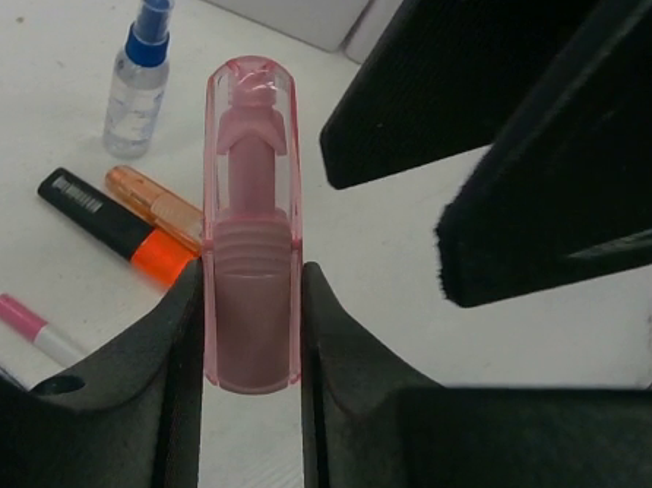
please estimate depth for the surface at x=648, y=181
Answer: ~7.0cm
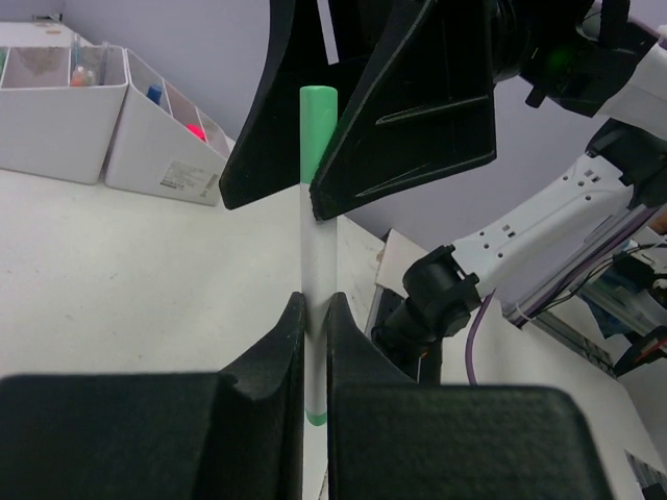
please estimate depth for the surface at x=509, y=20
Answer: ~20.7cm
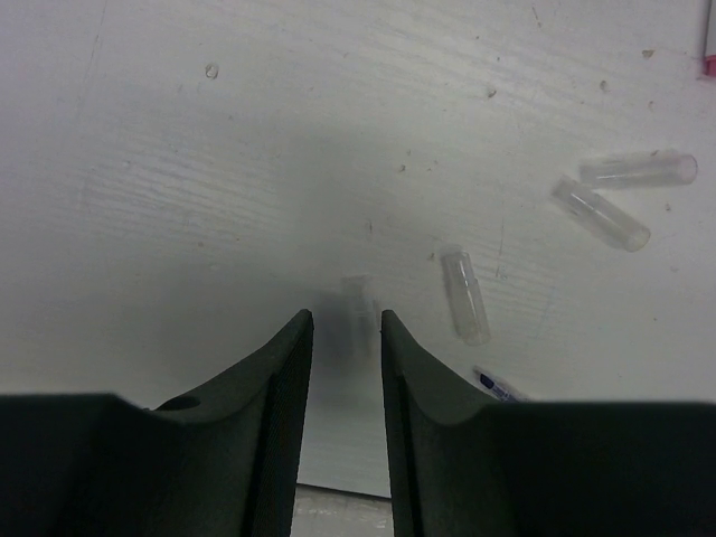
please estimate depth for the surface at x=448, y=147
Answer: ~14.1cm
